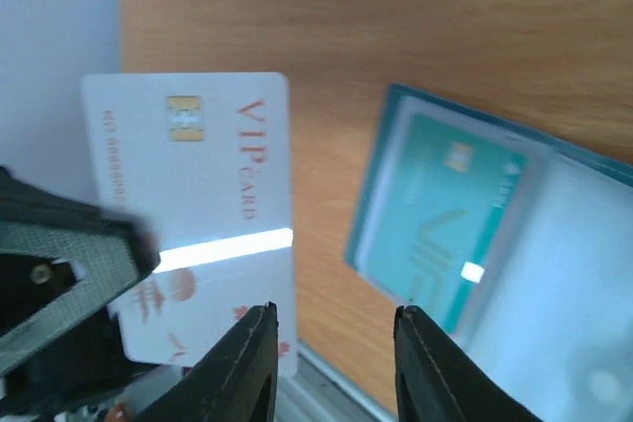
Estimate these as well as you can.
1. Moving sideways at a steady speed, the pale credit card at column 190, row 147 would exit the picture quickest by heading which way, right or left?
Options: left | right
left
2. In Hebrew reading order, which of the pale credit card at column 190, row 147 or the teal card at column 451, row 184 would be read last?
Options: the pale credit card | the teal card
the pale credit card
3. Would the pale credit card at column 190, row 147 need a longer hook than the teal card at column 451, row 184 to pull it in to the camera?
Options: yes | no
no
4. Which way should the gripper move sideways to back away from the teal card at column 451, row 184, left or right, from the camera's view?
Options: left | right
left
